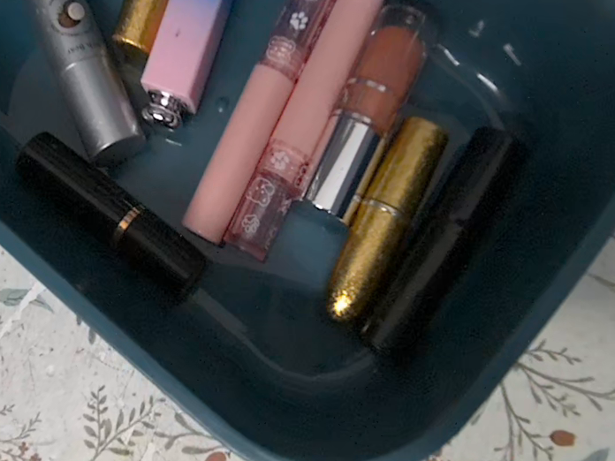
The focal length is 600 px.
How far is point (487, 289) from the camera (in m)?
0.203
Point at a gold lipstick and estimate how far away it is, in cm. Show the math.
Position in the image: (393, 199)
Edge pixels: (338, 320), (426, 120)
Apparent size = √((426 − 338)² + (320 − 120)²) = 219 px
True size ≈ 7.4 cm
Depth = focal length × true size / apparent size = 600 × 7.4 / 219 = 20.3 cm
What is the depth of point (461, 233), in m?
0.208
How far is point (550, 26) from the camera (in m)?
0.182
